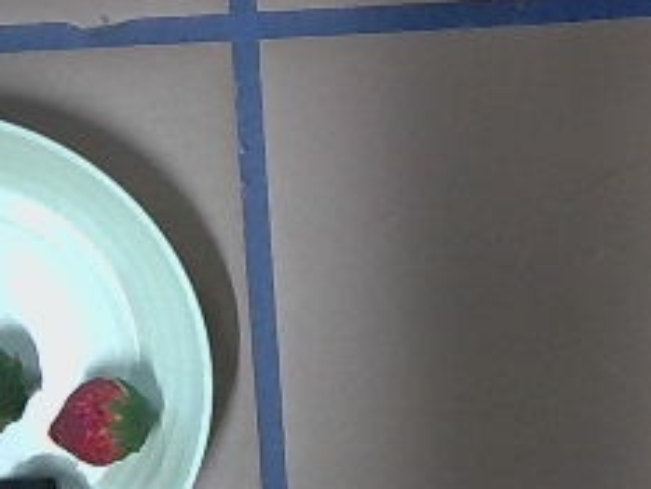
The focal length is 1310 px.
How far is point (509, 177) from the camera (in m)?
0.474
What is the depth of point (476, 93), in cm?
46.9
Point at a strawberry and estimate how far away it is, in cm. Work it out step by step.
Position in the image: (101, 423)
Edge pixels: (68, 397), (142, 447)
Size in pixels = sqrt((142 - 68)^2 + (447 - 397)^2) = 89 px
True size: about 3.2 cm
Distance = focal length * true size / size in pixels = 1310 * 3.2 / 89 = 47.1 cm
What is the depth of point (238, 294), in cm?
48.4
